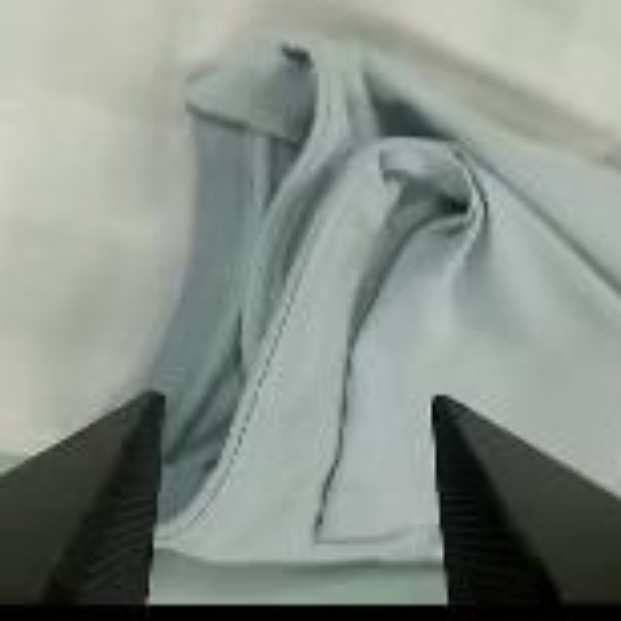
[request] please estimate depth for the surface at [227, 389]
[1] 333 millimeters [2] 1391 millimeters [3] 864 millimeters [4] 536 millimeters
[reply] 1
[request] hey which is further back, the surface at [542, 74] or the surface at [98, 207]
[1] the surface at [98, 207] [2] the surface at [542, 74]
[reply] 2
[request] For my depth test, please say which of the surface at [461, 106] and the surface at [42, 58] is the farther object.
[1] the surface at [42, 58] [2] the surface at [461, 106]
[reply] 2
[request] Work out how far the surface at [10, 437] is from the camera's viewpoint.
[1] 189 millimeters [2] 320 millimeters
[reply] 2
[request] please estimate depth for the surface at [489, 46]
[1] 108 millimeters [2] 163 millimeters [3] 366 millimeters [4] 244 millimeters
[reply] 3
[request] Between the surface at [227, 389] and the surface at [461, 106], how far is it?
[1] 139 millimeters [2] 204 millimeters [3] 95 millimeters
[reply] 1
